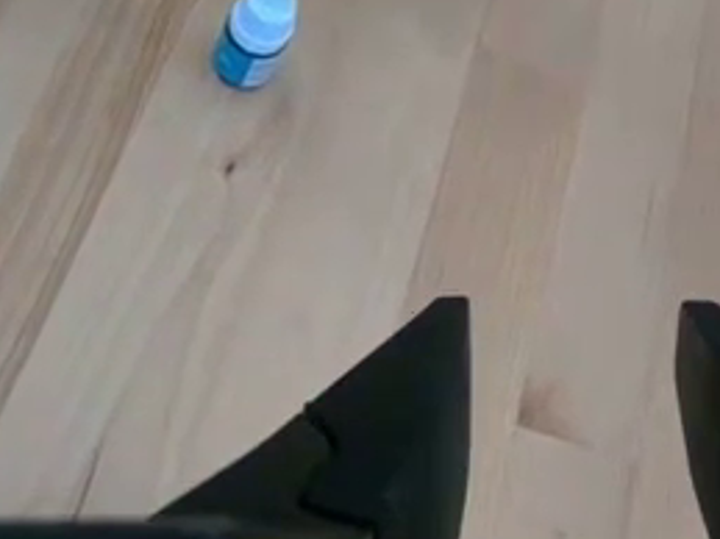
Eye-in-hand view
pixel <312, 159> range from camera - 29.2 cm
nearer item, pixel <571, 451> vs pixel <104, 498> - Pixel <104, 498>
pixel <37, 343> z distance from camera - 25.5 cm
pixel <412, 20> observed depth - 31.8 cm
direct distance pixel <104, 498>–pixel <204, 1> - 15.2 cm
